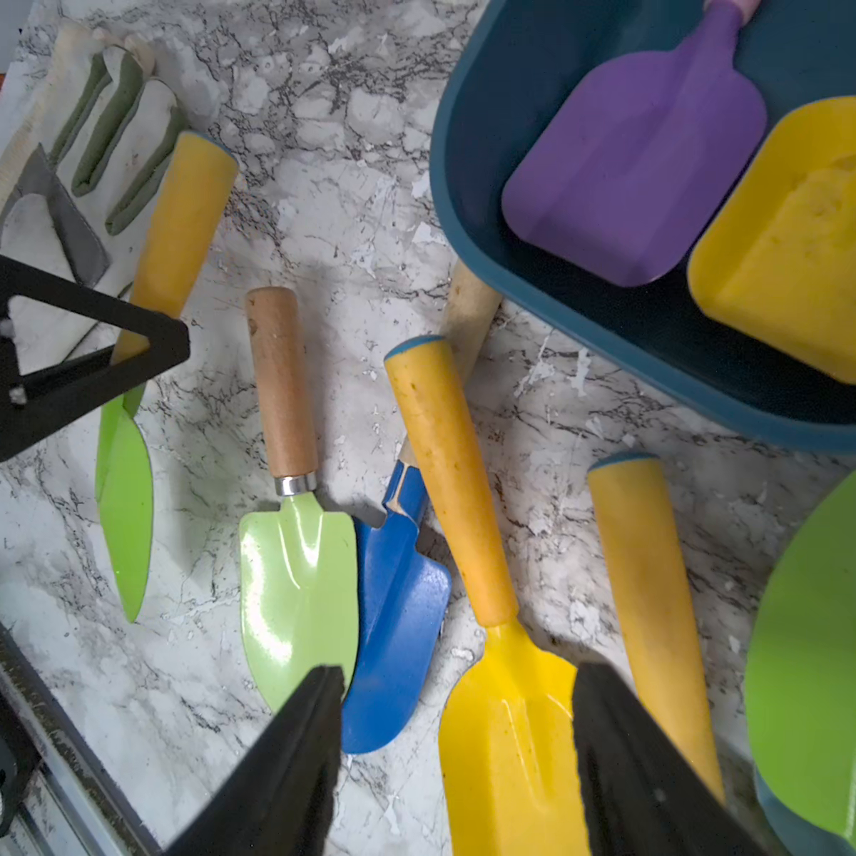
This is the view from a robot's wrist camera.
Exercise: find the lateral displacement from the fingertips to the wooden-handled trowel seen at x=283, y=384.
3 in left
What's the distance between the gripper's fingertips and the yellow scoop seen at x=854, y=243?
7 in
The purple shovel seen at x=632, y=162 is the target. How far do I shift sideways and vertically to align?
3 in right and 4 in up
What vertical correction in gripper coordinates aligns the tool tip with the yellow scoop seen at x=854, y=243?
3 in up
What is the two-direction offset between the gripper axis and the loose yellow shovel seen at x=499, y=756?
1 in right and 4 in down
